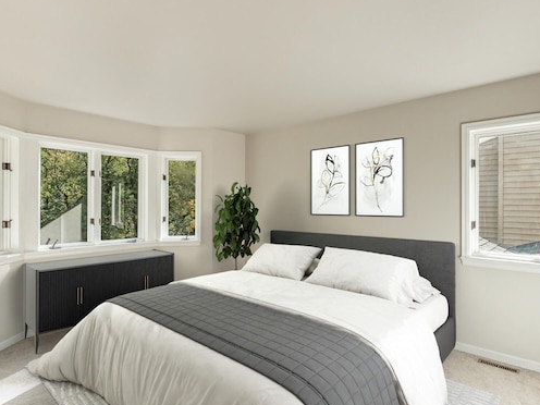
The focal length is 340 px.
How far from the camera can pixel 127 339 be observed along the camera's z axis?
2.20 metres

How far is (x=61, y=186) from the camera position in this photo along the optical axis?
389cm

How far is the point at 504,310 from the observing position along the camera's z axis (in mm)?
2868

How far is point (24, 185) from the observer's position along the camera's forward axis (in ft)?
11.6

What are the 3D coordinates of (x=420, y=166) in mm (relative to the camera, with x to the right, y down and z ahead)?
(1509, -365, 3321)

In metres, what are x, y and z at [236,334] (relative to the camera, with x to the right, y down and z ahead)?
(-0.19, 0.77, 1.97)

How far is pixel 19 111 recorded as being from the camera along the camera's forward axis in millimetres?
3447

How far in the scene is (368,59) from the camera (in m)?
2.43

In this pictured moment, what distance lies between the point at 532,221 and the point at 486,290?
0.71 m

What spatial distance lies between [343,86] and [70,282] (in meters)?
3.22

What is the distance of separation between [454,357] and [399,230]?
4.07ft

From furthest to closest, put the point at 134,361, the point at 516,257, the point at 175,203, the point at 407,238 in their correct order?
the point at 175,203
the point at 407,238
the point at 516,257
the point at 134,361

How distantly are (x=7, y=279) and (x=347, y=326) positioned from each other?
10.9 ft

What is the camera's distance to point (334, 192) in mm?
3982

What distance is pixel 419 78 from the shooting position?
2.79 m

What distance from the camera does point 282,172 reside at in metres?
4.55

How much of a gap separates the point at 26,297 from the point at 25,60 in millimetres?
2268

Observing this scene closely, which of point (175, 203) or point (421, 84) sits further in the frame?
point (175, 203)

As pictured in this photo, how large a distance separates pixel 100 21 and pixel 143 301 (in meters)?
1.93

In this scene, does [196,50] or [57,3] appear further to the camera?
[196,50]

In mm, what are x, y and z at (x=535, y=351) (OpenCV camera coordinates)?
(2183, 1222, 2727)

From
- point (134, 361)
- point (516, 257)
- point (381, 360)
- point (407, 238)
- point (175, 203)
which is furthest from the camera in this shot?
point (175, 203)

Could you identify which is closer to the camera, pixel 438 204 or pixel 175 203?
pixel 438 204
